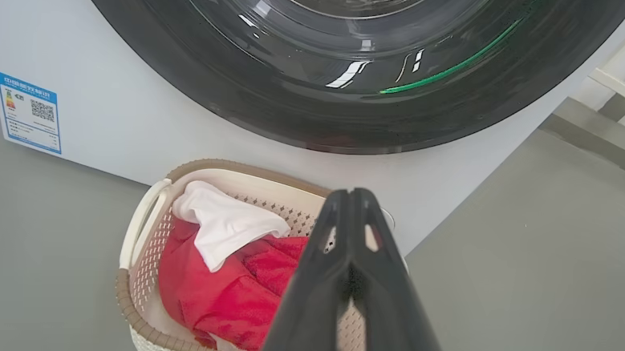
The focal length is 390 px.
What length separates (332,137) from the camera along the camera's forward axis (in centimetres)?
48.1

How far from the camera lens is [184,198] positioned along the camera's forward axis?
516 mm

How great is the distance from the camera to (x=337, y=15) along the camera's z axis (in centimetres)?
44.4

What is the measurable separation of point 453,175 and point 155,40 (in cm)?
42.1

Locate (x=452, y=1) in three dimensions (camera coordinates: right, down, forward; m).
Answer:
(0.147, -0.182, 0.382)

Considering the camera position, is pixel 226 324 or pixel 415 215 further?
pixel 415 215

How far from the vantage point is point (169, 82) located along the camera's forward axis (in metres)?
0.504

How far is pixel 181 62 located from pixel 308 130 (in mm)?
171

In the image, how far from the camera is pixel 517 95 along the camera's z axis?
376mm

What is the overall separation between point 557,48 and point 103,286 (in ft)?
1.971

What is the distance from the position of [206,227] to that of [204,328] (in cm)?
11.5

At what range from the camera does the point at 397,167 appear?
546mm

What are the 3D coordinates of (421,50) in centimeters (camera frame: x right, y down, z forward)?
(12.0, -13.7, 40.8)

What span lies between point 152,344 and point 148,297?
0.101m

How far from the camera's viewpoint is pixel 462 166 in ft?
1.709

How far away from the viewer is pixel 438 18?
0.397 metres

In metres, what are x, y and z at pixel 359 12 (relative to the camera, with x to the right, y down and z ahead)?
(0.056, -0.189, 0.436)

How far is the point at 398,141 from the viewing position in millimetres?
458

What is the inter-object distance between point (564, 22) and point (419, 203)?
325 mm
